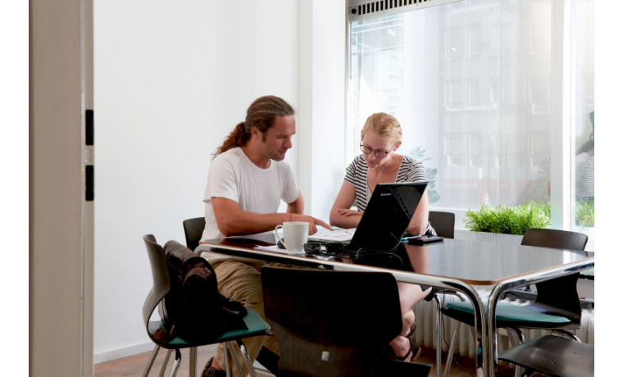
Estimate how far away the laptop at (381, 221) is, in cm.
199.0
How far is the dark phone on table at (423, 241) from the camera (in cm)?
229.5
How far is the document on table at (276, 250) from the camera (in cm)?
204.3
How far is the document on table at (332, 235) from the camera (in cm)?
223.0
